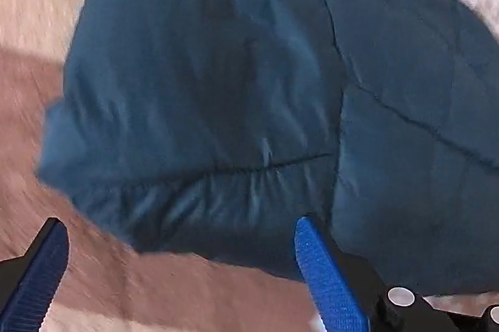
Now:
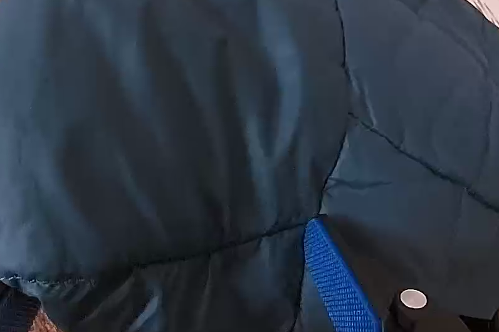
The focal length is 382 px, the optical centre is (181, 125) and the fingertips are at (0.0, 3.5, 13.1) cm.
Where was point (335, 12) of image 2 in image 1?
[324, 7]
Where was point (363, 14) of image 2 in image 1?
[345, 6]
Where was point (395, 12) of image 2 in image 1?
[369, 2]
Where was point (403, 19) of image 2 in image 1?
[376, 7]
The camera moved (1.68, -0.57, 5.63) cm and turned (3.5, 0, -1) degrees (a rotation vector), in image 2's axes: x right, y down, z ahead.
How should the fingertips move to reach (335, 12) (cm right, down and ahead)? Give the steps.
Match in image 1: (324, 7)
Lens distortion: too large to triangulate
Estimated depth ~ 13.6 cm
Right of the camera ~ 6.0 cm
Down from the camera ~ -4.4 cm
From the fingertips = (right, down, depth) - fingertips = (6.0, -4.4, 13.6) - (0.0, 3.5, 13.1) = (6.0, -7.9, 0.5) cm
Between the fingers? no
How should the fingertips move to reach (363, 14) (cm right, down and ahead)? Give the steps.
Match in image 1: (345, 6)
Lens distortion: too large to triangulate
Estimated depth ~ 14.2 cm
Right of the camera ~ 7.6 cm
Down from the camera ~ -4.7 cm
From the fingertips = (right, down, depth) - fingertips = (7.6, -4.7, 14.2) - (0.0, 3.5, 13.1) = (7.6, -8.2, 1.1) cm
Between the fingers? no
